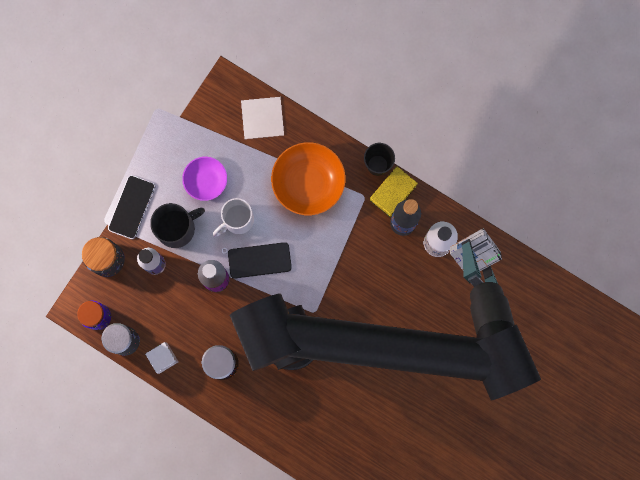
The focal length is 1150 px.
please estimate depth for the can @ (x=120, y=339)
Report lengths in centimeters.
About 251 cm.
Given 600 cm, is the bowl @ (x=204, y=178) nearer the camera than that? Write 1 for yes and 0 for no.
1
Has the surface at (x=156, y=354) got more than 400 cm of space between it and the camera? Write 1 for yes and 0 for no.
0
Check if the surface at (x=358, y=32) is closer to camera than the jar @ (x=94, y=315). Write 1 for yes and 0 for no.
0
